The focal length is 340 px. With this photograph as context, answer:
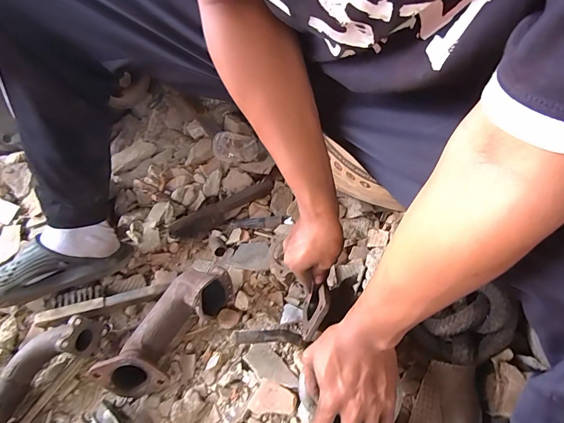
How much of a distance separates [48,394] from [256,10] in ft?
2.150

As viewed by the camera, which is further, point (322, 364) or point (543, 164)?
point (322, 364)

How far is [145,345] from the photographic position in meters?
0.569

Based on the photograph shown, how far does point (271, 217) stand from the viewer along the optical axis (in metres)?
0.711

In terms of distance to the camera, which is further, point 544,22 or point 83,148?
point 83,148

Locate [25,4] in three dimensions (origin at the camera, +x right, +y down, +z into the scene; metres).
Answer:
(-0.302, -0.244, 0.420)

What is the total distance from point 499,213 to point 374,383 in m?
0.258

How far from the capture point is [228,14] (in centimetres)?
31.9

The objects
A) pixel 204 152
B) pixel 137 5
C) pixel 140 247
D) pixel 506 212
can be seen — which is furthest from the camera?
pixel 204 152

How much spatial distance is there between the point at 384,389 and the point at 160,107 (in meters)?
0.864

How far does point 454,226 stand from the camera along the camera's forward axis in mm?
219

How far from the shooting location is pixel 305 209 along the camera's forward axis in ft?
1.334

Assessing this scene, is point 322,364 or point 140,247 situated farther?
point 140,247

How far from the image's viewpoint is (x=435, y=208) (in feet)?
0.767

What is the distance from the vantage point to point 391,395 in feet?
1.219

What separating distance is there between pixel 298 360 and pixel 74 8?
58.0 cm

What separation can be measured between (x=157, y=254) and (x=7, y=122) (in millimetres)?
377

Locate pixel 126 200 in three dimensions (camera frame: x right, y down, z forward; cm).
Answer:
(-35.0, -2.5, 79.4)

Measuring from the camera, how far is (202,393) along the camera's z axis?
55.5 cm

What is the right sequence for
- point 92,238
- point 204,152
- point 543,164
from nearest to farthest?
point 543,164 → point 92,238 → point 204,152

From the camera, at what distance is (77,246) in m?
0.639

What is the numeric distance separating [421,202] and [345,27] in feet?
0.476

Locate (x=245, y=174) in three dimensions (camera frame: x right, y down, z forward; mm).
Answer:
(-82, -85, 787)
